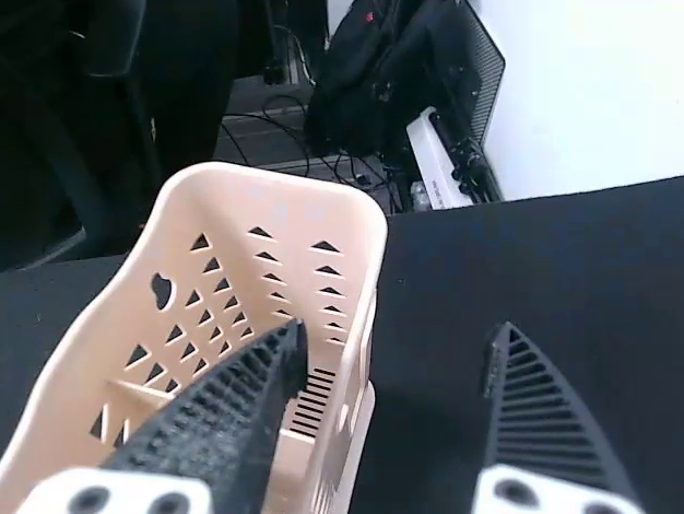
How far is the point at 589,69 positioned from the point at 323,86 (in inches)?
19.05

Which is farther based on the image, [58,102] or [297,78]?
[297,78]

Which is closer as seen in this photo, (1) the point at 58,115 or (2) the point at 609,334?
(2) the point at 609,334

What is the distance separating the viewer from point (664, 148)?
517mm

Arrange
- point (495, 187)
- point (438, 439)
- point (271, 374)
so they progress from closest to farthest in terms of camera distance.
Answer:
point (271, 374), point (438, 439), point (495, 187)

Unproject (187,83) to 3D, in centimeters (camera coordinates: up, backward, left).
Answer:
(23.8, -67.8, 21.3)

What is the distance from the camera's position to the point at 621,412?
0.256 metres

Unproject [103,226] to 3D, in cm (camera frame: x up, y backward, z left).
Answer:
(4.1, -66.5, 32.2)

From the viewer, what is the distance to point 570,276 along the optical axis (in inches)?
11.57

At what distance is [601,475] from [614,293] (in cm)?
23.6

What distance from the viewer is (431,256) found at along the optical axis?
306 millimetres

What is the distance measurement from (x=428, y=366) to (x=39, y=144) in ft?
1.773

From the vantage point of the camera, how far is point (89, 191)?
62.8 cm

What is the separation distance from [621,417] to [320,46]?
107.8 centimetres

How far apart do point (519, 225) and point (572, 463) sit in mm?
247

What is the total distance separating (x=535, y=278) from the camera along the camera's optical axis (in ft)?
0.967

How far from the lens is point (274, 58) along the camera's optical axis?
1.146 meters

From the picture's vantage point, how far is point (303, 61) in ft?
3.704

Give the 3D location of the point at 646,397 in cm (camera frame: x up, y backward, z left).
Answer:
(-7.2, -25.9, -15.6)

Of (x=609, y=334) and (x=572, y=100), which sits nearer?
(x=609, y=334)

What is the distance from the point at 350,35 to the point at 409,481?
834 millimetres

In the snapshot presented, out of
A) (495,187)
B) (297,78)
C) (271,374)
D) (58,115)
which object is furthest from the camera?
(297,78)

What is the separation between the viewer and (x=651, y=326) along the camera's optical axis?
276 mm
